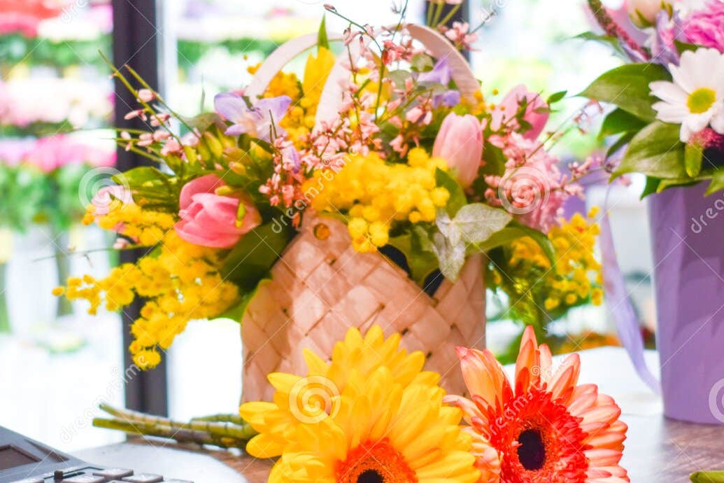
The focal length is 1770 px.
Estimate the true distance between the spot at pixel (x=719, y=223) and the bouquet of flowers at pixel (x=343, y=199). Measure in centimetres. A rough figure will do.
I get 24 cm.
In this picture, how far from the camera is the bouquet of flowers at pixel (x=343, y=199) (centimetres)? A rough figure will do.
Approximately 98 cm.
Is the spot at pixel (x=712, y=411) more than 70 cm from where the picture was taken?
yes
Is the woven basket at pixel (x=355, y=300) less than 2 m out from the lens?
yes
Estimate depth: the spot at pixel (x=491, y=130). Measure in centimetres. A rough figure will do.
Around 103 cm.
